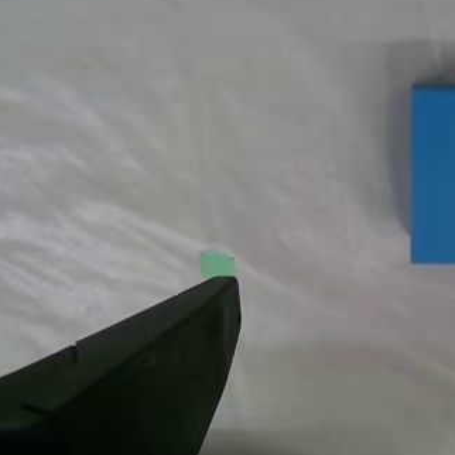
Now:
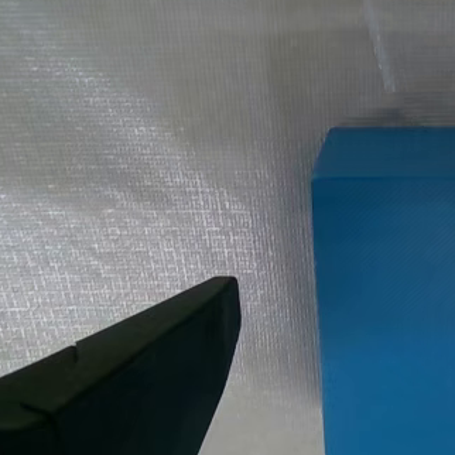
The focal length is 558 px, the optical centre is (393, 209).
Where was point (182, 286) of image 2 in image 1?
[338, 161]
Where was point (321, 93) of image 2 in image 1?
[408, 69]
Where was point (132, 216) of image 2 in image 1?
[318, 126]
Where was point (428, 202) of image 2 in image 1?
out of view
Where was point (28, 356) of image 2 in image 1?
[261, 198]
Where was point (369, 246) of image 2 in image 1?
[433, 122]
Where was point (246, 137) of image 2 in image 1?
[374, 89]
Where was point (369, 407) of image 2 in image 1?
[431, 194]
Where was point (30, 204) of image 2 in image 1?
[273, 120]
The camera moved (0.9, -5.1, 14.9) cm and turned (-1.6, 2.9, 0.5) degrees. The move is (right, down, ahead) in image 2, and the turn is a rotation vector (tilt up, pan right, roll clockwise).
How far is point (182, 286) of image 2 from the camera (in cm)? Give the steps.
In image 1: (338, 161)
Lens distortion: small
Corrected for the turn = (338, 161) rotated by (1.6, -2.9, -0.5) degrees = (309, 146)
Disparity in y = 146 - 286 = -140 px
Pixels from centre = 146 - 209 = -63 px
Depth = (focal length * move down - pixels from centre * move ahead) / disparity = (558 * (-5.1) - (-63) * 14.9) / (-140) = (-2845.8 - (-938.7)) / (-140) = -1907.1 / (-140) = 13.6 cm
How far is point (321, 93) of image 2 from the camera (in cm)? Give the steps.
In image 1: (408, 69)
Lens distortion: small
Corrected for the turn = (408, 69) rotated by (1.6, -2.9, -0.5) degrees = (378, 52)
Disparity in x = 378 - 321 = 57 px
Pixels from centre = 378 - 393 = -15 px
Depth = (focal length * move right - pixels from centre * move ahead) / disparity = (558 * 0.9 - (-15) * 14.9) / 57 = (502.2 - (-223.5)) / 57 = 725.7 / 57 = 12.7 cm
